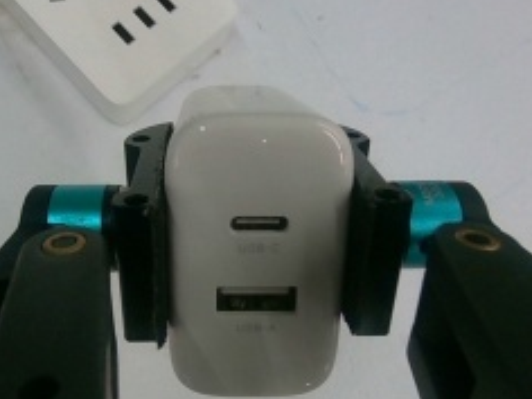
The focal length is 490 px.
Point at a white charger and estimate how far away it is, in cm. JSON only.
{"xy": [258, 249], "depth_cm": 9.4}
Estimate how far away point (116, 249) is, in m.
0.090
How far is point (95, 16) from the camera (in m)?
0.241
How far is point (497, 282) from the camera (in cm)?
6.6
